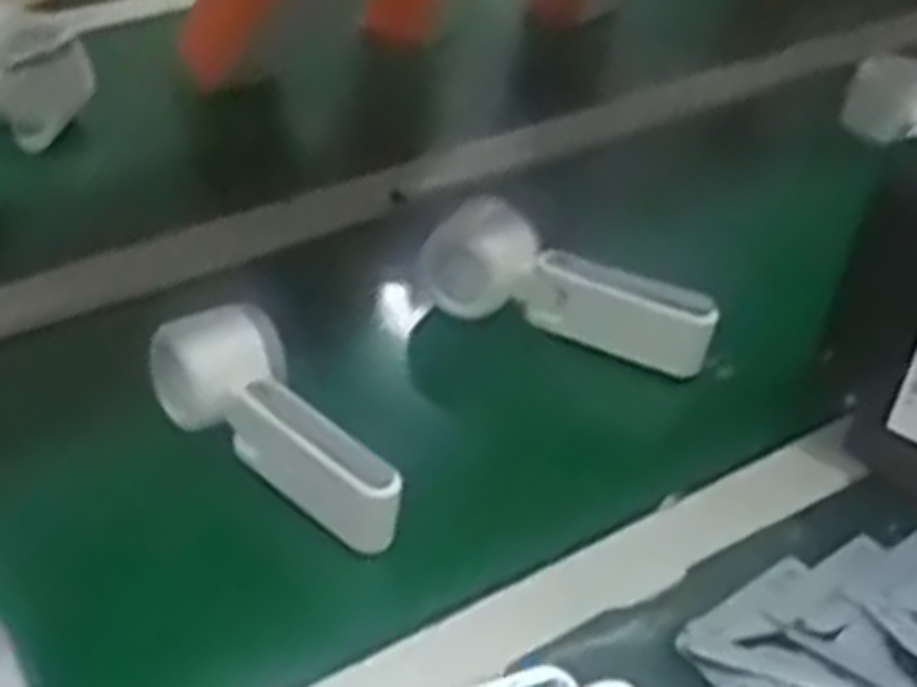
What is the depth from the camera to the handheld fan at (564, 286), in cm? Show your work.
Opposite edges: (425, 242), (717, 330)
Real size across the line of sight ~ 17.2 cm
Size in the image = sqrt((717 - 425)**2 + (330 - 242)**2) = 305 px
Focal length ~ 1430 px
Distance from the camera = focal length * real size / size in the image = 1430 * 17.2 / 305 = 80.6 cm
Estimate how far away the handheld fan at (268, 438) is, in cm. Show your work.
Opposite edges: (175, 319), (375, 556)
Real size across the line of sight ~ 15.1 cm
Size in the image = sqrt((375 - 175)**2 + (556 - 319)**2) = 310 px
Distance from the camera = focal length * real size / size in the image = 1430 * 15.1 / 310 = 69.7 cm
